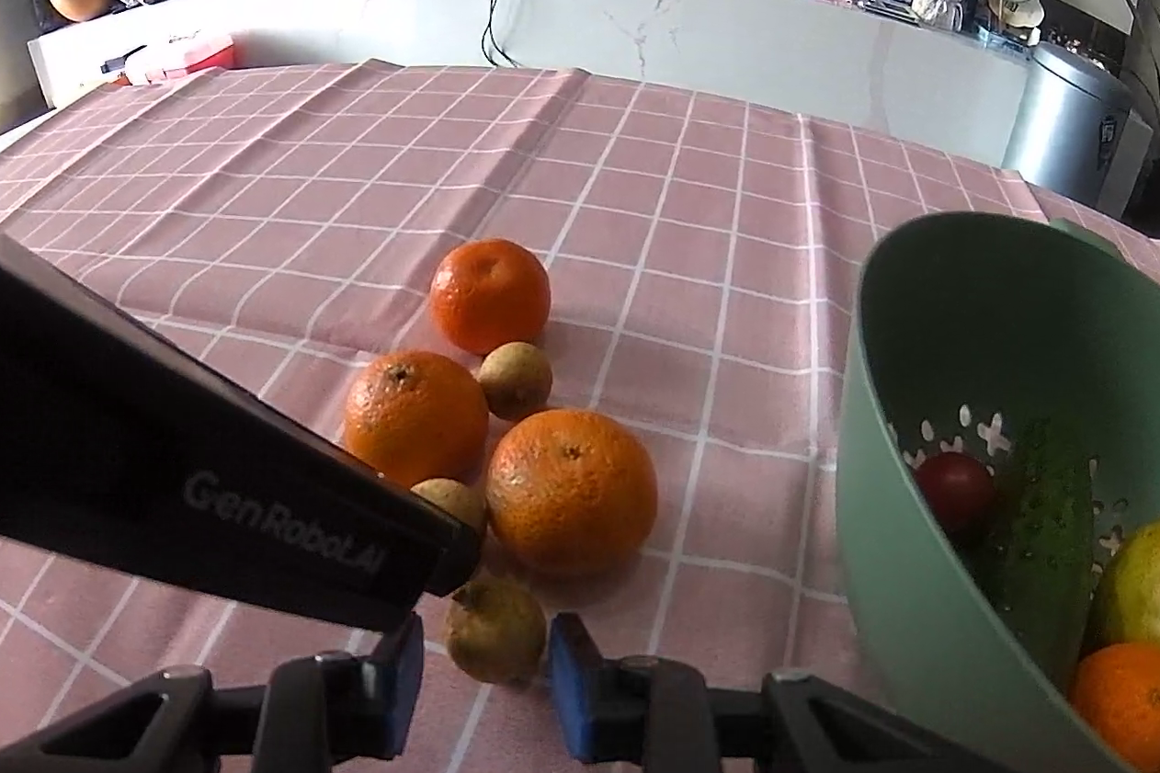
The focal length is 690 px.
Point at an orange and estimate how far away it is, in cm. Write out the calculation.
Location: (573, 482)
Endpoints: (486, 492), (656, 492)
Apparent span = 656 - 486 = 170 px
Real span ≈ 4.4 cm
Distance from the camera = focal length × real span / apparent span = 690 × 4.4 / 170 = 17.9 cm
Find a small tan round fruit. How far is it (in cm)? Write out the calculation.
Location: (496, 623)
Endpoints: (484, 682), (507, 579)
Apparent span = √((507 - 484)² + (682 - 579)²) = 106 px
Real span ≈ 2.6 cm
Distance from the camera = focal length × real span / apparent span = 690 × 2.6 / 106 = 16.9 cm
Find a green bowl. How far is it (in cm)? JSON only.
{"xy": [986, 324], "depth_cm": 18.8}
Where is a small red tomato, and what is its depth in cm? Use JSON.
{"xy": [956, 486], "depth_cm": 17.3}
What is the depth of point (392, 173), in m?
0.352
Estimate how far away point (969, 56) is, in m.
1.039
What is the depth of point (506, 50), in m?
1.449
